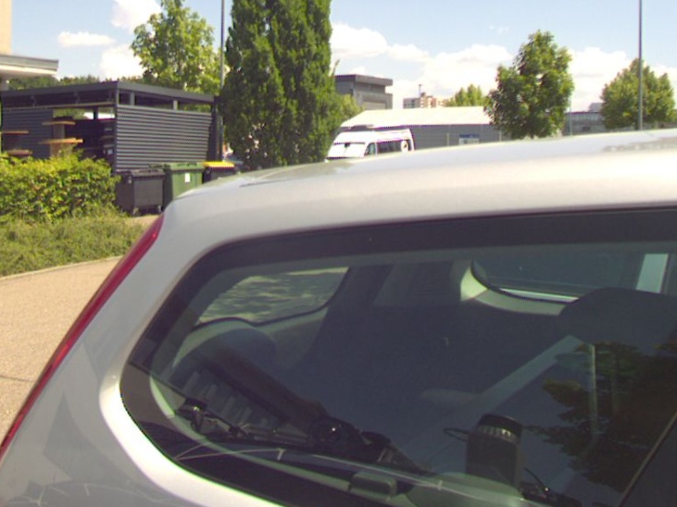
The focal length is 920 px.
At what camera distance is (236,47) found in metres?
26.9

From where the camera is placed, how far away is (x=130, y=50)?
3417cm

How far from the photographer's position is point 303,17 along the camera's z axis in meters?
26.2

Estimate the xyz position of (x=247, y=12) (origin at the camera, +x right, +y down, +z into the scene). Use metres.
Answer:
(-2.61, -6.81, 26.34)

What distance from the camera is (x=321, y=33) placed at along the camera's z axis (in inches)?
1049

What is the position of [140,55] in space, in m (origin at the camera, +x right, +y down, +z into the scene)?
(-7.42, -7.22, 33.71)

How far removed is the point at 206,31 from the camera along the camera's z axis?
110ft

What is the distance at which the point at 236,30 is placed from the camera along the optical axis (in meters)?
27.1

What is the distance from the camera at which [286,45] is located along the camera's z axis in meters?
26.2

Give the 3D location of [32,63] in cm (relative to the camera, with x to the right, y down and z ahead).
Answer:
(-1046, -632, 3020)

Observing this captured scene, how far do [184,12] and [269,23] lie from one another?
7981 millimetres

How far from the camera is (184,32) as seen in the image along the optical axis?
1303 inches

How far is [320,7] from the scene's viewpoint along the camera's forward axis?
26351 millimetres

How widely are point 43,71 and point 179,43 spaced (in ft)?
16.6

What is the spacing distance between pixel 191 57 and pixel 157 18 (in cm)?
212
